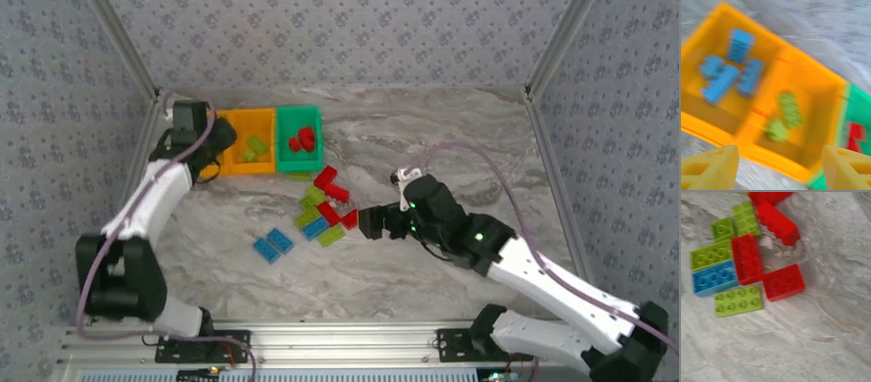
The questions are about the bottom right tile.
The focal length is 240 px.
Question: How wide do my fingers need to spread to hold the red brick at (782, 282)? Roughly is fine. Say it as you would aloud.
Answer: five centimetres

